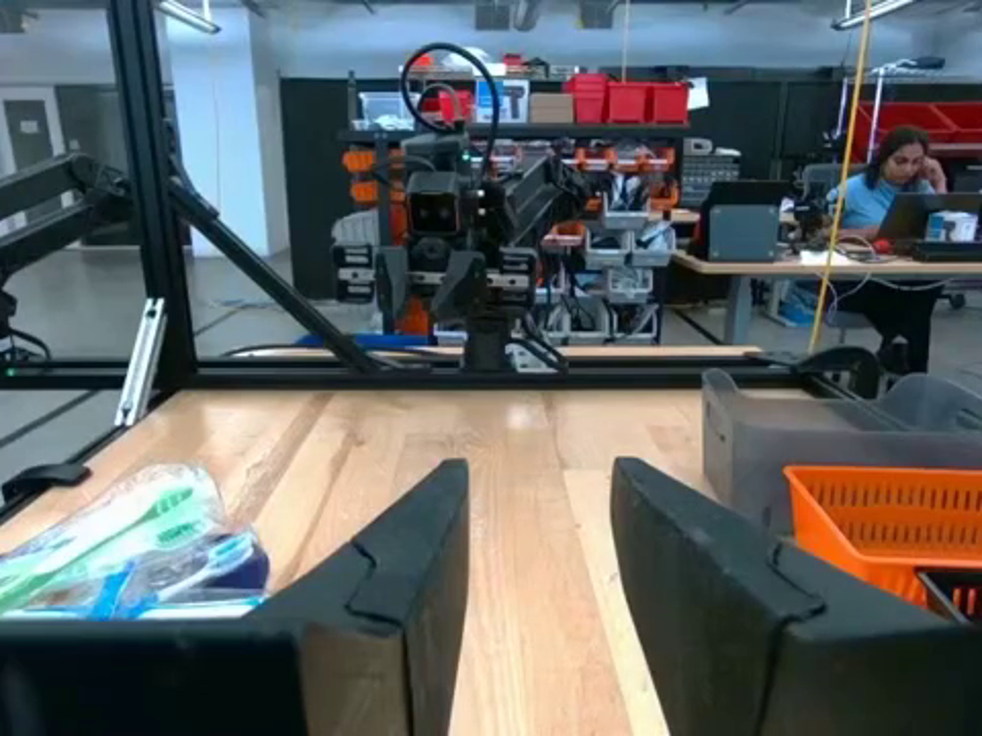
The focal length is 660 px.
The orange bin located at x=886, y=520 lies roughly 42.1 cm from the fingertips.
